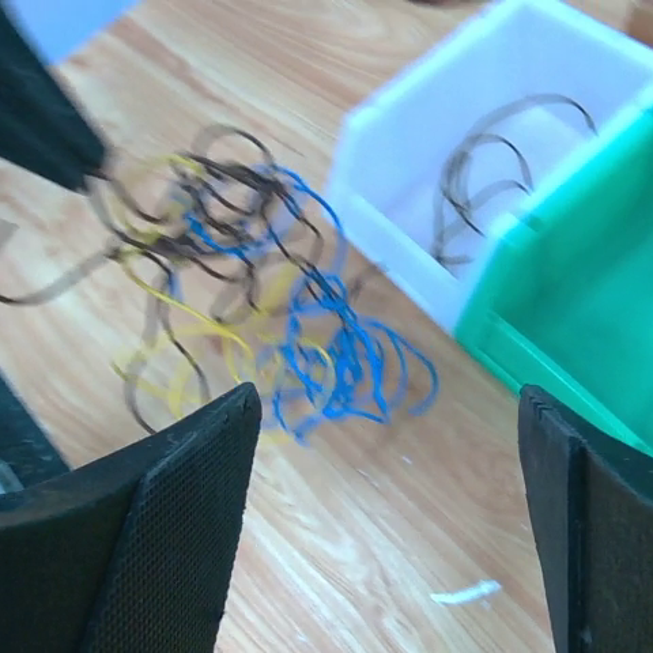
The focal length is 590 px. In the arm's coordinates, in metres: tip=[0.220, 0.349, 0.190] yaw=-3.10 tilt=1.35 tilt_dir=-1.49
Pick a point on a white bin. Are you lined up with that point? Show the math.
White bin: at (532, 48)
Going straight down, the gripper lands at: (457, 514)
Error right in the image ≈ 0.062 m
Error up in the image ≈ 0.273 m
Image right, in the arm's axes = (cos(yaw), sin(yaw)) = (cos(-3.10), sin(-3.10)) = (-0.999, -0.042)
Image up, in the arm's axes = (-sin(yaw), cos(yaw)) = (0.042, -0.999)
Move = error right × image right + error up × image up = 0.062 × (-0.999, -0.042) + 0.273 × (0.042, -0.999) = (-0.050, -0.275) m
New position = tip + move = (0.220, 0.349) + (-0.050, -0.275) = (0.170, 0.074) m
Length of the move = √((-0.050)² + (-0.275)²) = 0.280 m
Lined up (within 0.02 m)? 0.280 ≥ 0.02, so no
